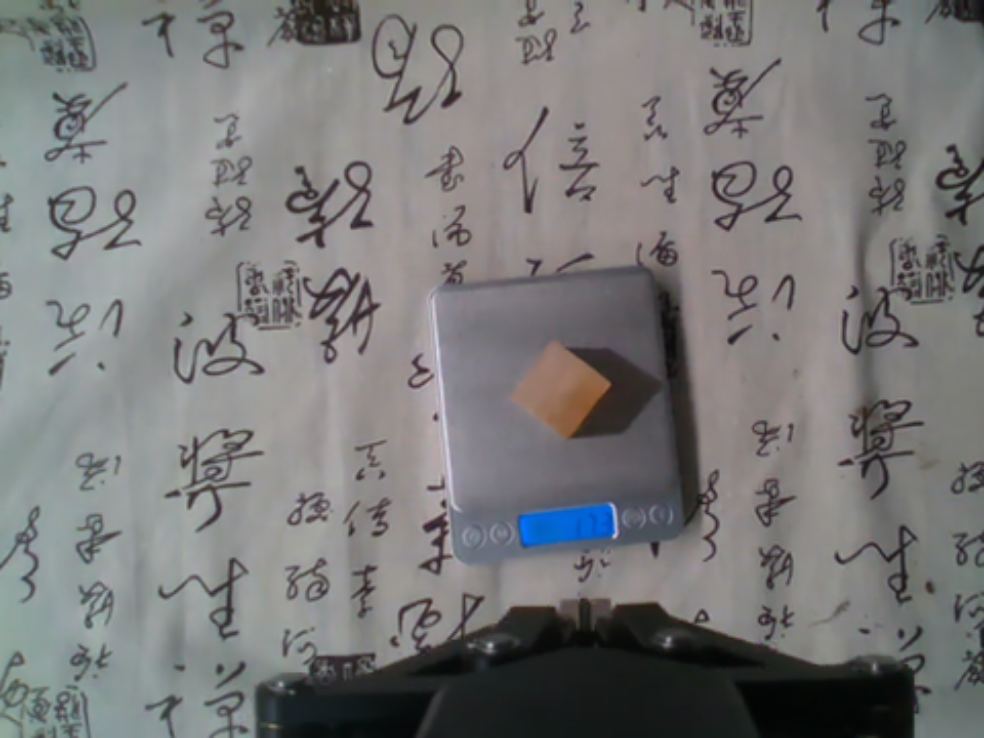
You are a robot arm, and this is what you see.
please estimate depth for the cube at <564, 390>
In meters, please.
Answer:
0.382 meters
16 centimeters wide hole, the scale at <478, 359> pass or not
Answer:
Yes
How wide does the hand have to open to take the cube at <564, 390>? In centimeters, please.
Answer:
3.2 centimeters
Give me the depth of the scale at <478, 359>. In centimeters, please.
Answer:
41.4 centimeters
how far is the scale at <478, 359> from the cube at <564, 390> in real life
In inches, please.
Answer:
2.1 inches
